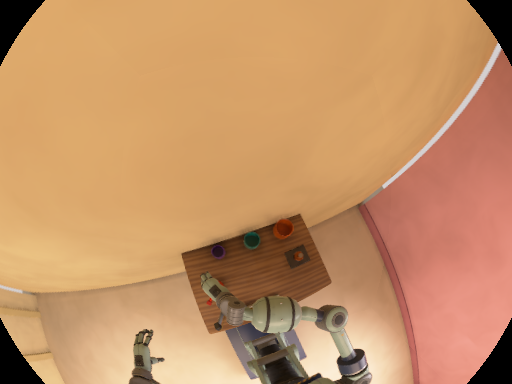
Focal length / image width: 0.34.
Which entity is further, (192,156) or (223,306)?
(223,306)

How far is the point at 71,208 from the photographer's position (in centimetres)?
19.1

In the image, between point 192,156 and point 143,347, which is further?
point 143,347

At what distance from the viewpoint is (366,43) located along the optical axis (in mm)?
144

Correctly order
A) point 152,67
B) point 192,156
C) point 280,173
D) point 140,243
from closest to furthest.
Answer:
point 152,67 → point 192,156 → point 280,173 → point 140,243

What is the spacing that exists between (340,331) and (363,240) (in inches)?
62.94

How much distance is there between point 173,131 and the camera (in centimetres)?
19.2

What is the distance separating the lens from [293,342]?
1.016 meters

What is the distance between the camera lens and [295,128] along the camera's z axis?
10.94 inches

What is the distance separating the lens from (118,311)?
3.313 ft

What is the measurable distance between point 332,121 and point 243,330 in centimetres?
140.7

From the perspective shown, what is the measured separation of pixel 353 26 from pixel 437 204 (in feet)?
5.272

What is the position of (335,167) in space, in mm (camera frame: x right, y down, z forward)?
(256, -79, 509)

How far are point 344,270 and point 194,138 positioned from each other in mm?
1833

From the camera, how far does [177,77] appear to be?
0.134m

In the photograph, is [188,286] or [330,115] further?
[188,286]

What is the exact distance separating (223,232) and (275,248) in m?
0.276

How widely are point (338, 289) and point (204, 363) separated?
4.812 ft

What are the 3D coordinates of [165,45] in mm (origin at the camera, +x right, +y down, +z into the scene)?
(-81, -132, 99)

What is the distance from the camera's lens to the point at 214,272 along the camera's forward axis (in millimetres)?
699

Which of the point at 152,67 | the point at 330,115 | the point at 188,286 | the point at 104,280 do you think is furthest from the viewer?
the point at 188,286

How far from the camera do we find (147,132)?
0.173 metres

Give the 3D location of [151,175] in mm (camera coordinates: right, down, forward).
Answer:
(-167, -26, 239)
